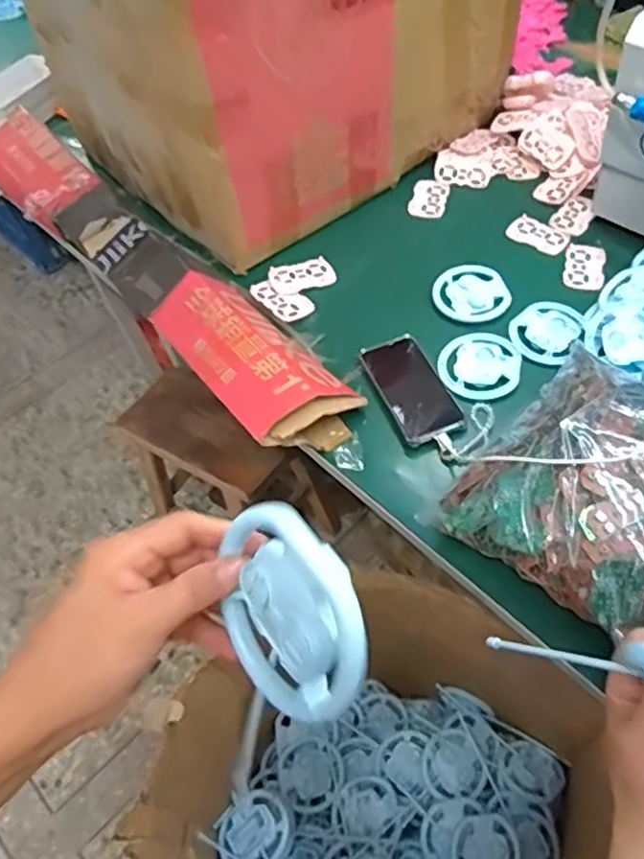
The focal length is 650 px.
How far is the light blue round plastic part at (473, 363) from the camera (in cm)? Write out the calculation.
Endpoints: (435, 364), (522, 364)
True size ≈ 11.0 cm
Apparent size = 522 - 435 = 87 px
Distance from the camera = focal length · true size / apparent size = 650 · 11.0 / 87 = 82.2 cm
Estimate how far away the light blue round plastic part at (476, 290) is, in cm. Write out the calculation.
Endpoints: (431, 295), (512, 295)
True size ≈ 11.2 cm
Apparent size = 512 - 431 = 81 px
Distance from the camera = focal length · true size / apparent size = 650 · 11.2 / 81 = 89.9 cm
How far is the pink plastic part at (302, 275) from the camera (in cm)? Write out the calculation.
Endpoints: (269, 284), (334, 269)
True size ≈ 9.4 cm
Apparent size = √((334 - 269)² + (284 - 269)²) = 67 px
Distance from the camera = focal length · true size / apparent size = 650 · 9.4 / 67 = 91.2 cm
